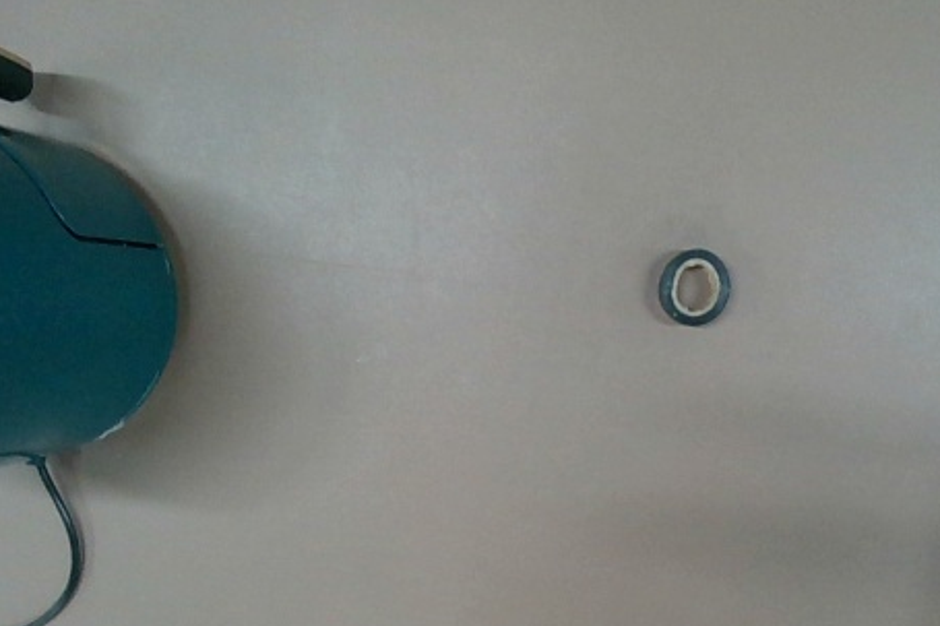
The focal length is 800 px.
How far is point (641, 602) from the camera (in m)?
0.628
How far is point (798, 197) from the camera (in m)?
0.585
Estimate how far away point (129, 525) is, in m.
0.619
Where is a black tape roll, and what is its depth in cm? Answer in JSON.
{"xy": [697, 259], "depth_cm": 58.1}
